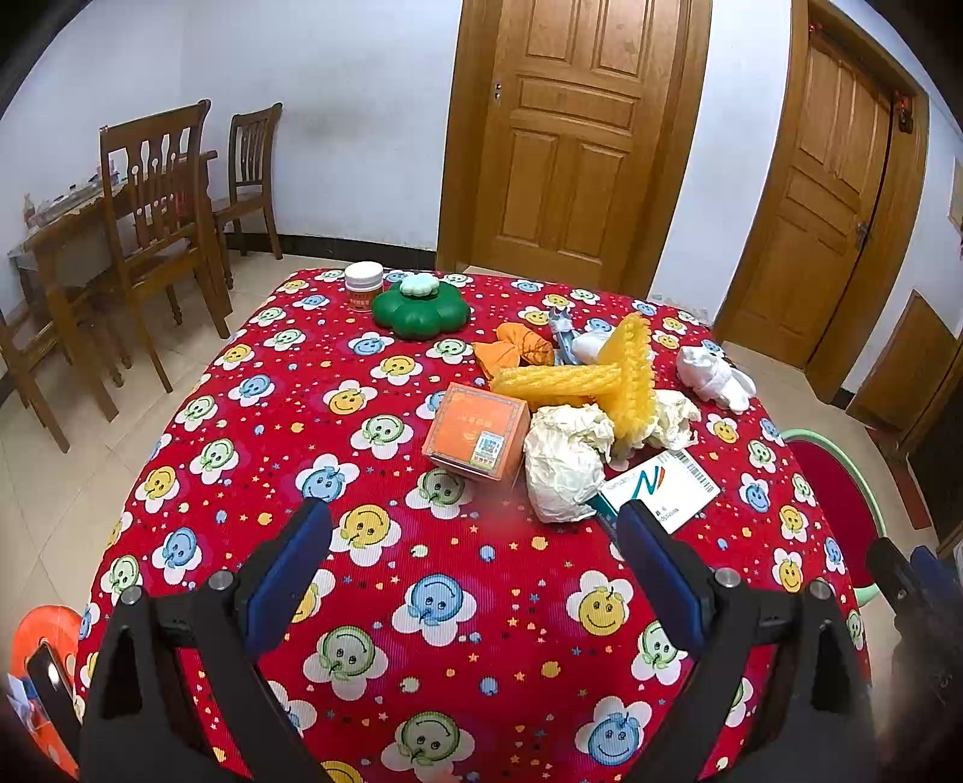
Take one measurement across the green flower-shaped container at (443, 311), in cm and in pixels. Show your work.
Physical size ~ 9.4 cm
Opposite edges: (372, 312), (469, 310)
Apparent size = sqrt((469 - 372)**2 + (312 - 310)**2) = 97 px
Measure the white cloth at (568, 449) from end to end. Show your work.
Physical size ~ 6.4 cm
Opposite edges: (567, 405), (572, 521)
Apparent size = sqrt((572 - 567)**2 + (521 - 405)**2) = 116 px
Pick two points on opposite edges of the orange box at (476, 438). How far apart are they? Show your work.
Physical size ~ 4.5 cm
Opposite edges: (466, 475), (489, 391)
Apparent size = sqrt((489 - 466)**2 + (475 - 391)**2) = 87 px
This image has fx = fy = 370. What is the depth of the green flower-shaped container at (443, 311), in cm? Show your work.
Distance from the camera = focal length * physical size / apparent size = 370 * 9.4 / 97 = 35.9 cm
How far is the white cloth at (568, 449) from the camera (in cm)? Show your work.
Distance from the camera = focal length * physical size / apparent size = 370 * 6.4 / 116 = 20.4 cm
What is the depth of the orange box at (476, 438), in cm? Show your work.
Distance from the camera = focal length * physical size / apparent size = 370 * 4.5 / 87 = 19.1 cm
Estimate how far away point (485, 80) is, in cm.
116.6
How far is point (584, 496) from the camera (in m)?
0.184
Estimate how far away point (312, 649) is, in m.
0.136
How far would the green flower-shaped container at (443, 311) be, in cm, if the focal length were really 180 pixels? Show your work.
Distance from the camera = focal length * physical size / apparent size = 180 * 9.4 / 97 = 17.4 cm
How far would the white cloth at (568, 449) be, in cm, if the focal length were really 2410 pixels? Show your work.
Distance from the camera = focal length * physical size / apparent size = 2410 * 6.4 / 116 = 133.0 cm
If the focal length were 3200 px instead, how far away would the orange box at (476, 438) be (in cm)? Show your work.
Distance from the camera = focal length * physical size / apparent size = 3200 * 4.5 / 87 = 165.5 cm
